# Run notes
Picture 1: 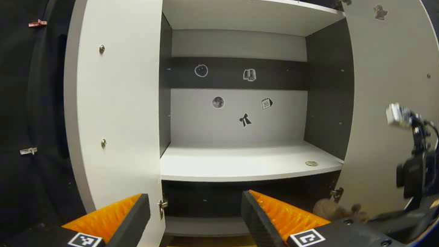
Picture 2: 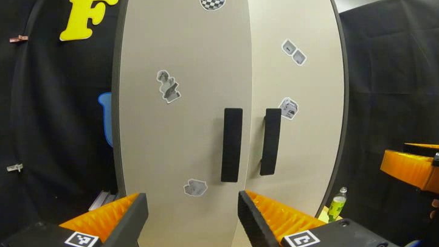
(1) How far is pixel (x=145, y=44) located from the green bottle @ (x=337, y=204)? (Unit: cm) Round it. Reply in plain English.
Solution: Best guess: 84 cm.
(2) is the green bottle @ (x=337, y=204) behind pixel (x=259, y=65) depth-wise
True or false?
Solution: True
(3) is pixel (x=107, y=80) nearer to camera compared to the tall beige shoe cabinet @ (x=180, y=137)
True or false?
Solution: False
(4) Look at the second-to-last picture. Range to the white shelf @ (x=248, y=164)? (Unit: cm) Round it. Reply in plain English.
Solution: That's 48 cm.
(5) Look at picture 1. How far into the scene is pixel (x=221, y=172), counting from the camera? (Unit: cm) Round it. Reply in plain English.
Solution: Looks like 43 cm.
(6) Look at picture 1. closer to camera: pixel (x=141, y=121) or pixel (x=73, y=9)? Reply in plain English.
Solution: Closer: pixel (x=73, y=9)
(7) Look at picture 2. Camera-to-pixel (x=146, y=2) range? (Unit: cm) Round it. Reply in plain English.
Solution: The camera is 28 cm from pixel (x=146, y=2).
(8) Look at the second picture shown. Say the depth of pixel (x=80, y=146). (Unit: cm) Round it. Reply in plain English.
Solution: It's 74 cm away.
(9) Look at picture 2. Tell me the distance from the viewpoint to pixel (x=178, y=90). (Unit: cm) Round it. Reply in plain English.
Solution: Roughly 31 cm from the viewpoint.
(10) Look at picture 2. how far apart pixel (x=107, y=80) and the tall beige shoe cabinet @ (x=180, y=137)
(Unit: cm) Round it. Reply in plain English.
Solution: Roughly 66 cm.
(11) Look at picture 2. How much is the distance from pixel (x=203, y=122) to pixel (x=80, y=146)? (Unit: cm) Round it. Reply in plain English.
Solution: I get 77 cm.
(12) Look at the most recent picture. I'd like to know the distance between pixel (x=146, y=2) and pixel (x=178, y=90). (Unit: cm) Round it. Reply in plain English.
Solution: ~21 cm
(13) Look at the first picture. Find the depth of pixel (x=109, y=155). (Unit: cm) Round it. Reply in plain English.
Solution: Somewhere near 17 cm.
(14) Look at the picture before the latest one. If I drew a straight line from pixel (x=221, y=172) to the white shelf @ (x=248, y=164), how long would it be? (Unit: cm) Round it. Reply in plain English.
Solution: Best guess: 9 cm.
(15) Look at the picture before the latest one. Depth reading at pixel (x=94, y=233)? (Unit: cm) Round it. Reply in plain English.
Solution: Estimated at 8 cm.
